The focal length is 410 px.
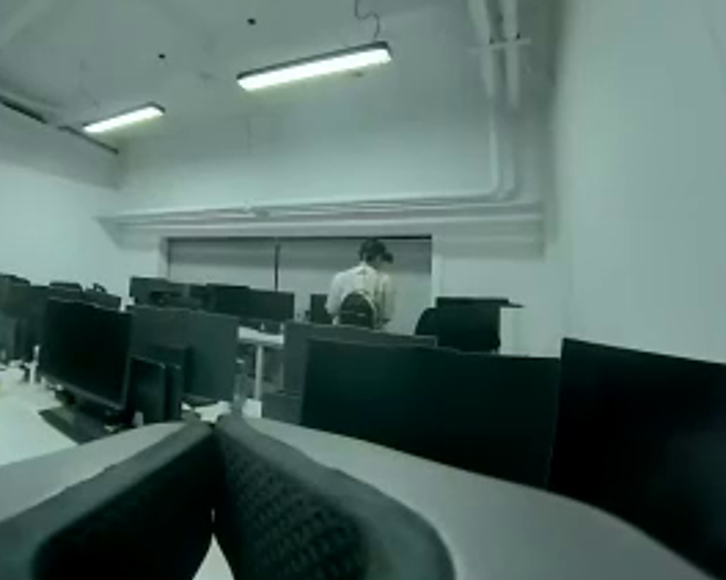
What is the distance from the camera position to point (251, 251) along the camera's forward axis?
4.835 meters

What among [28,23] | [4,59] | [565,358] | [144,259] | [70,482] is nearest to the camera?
[70,482]

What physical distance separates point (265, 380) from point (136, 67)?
3436 mm

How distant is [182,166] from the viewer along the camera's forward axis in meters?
4.634

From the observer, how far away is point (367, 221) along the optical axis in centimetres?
413.5

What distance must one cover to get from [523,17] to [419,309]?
265.5 cm

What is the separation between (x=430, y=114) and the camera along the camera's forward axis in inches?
147.15

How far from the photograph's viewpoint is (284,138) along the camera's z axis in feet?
13.748

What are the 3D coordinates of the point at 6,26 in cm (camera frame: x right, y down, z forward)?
(-282.1, -215.4, 210.3)

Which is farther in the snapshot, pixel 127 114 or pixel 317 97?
pixel 317 97

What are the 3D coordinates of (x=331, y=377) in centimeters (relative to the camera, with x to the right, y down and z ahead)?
(-6.9, 20.6, 98.8)

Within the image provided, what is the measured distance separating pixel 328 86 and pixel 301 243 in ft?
5.692

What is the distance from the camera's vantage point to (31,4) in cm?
195.6

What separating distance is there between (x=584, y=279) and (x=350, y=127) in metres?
2.587

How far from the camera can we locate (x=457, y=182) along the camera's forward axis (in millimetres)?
3690

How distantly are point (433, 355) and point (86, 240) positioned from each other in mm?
5295

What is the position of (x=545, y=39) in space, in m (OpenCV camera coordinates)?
(1.488, -1.778, 2.849)

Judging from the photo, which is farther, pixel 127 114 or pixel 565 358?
pixel 127 114

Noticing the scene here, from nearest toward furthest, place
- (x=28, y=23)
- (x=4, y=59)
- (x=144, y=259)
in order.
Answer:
(x=28, y=23), (x=4, y=59), (x=144, y=259)

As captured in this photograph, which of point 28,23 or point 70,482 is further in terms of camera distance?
point 28,23

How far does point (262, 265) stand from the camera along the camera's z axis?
15.693 feet

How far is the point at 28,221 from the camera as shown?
12.370 feet

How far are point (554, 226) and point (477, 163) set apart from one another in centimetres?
83.9
